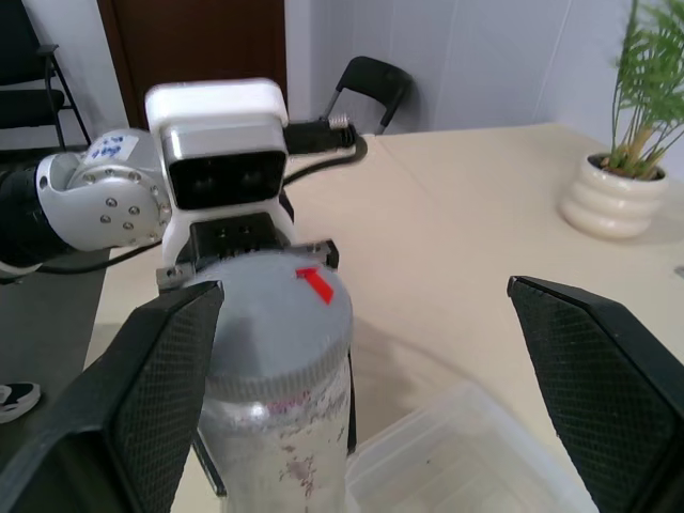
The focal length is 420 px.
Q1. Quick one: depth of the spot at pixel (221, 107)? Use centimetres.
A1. I'd say 14.1 centimetres.

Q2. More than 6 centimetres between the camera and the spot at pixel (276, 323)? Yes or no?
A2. yes

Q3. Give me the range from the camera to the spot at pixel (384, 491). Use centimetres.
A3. 25.0 centimetres or so.

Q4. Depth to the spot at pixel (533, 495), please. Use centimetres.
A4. 25.2 centimetres from the camera.

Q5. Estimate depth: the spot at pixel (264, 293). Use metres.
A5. 0.119 metres, roughly.

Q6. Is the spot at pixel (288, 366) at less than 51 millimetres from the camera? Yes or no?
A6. no

